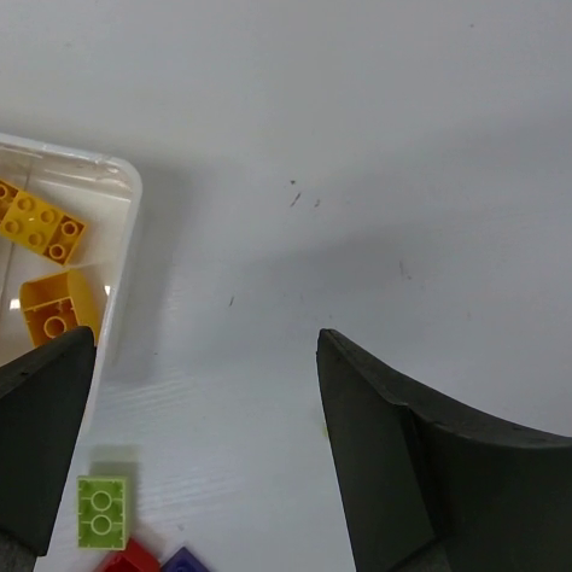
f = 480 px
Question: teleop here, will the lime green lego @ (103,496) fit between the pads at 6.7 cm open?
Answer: yes

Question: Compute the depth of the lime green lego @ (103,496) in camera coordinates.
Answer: 12.0 in

